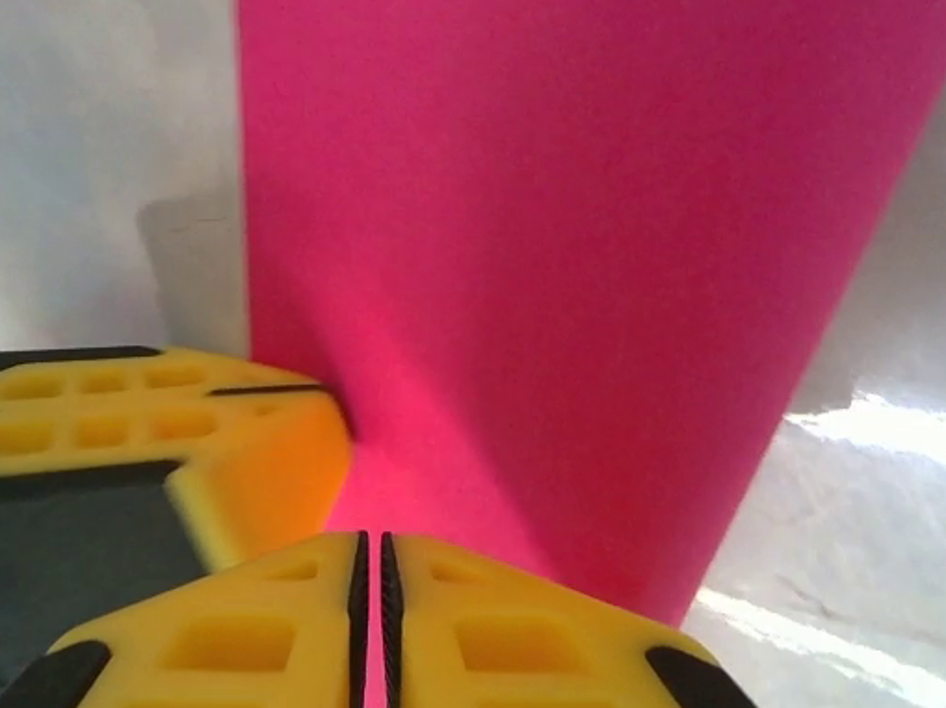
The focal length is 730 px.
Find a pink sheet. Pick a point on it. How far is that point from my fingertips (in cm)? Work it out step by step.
Where the fingertips would meet: at (378, 571), depth ≈ 9.3 cm
Pink sheet: at (588, 103), depth ≈ 8.9 cm
Forward = object depth - fingertip depth = 8.9 - 9.3 = -0.4 cm
Right of the fingertips ≈ 2.6 cm
Down from the fingertips ≈ -5.9 cm
Distance = √(forward² + right² + down²) = √((-0.4)² + 2.6² + (-5.9)²) = 6.5 cm
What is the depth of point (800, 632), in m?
0.11
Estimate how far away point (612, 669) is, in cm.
6.0
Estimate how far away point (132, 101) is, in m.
0.13
